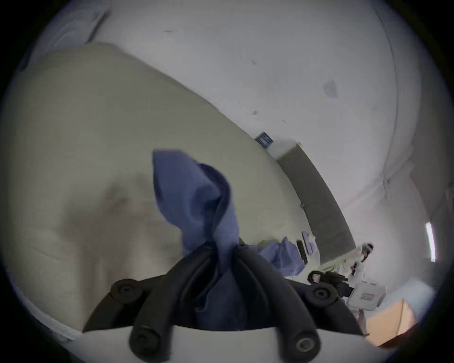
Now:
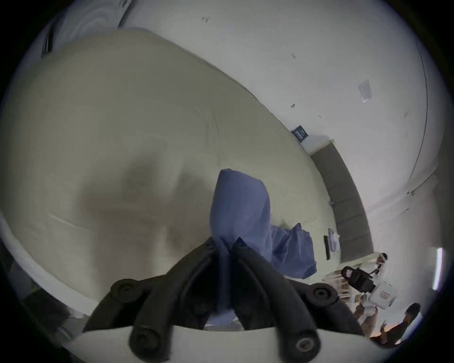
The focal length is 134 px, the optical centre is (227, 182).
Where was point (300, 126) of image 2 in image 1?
[264, 133]
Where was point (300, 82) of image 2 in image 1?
[261, 87]
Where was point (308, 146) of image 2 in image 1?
[274, 152]
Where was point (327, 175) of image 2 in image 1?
[296, 178]
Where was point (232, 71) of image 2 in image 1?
[191, 82]
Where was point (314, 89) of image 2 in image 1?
[275, 94]
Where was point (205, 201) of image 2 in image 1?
[129, 221]
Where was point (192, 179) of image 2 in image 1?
[117, 198]
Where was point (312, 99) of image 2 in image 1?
[274, 104]
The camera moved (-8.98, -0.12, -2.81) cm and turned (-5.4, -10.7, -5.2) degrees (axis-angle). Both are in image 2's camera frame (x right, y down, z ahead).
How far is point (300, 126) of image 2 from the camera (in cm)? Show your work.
Same point in image 1: (264, 133)
Lens distortion: too large to triangulate
Depth by eye ≈ 109.6 cm
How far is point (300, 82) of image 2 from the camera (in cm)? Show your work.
Same point in image 1: (261, 87)
Lens distortion: too large to triangulate
Depth by eye ≈ 75.4 cm
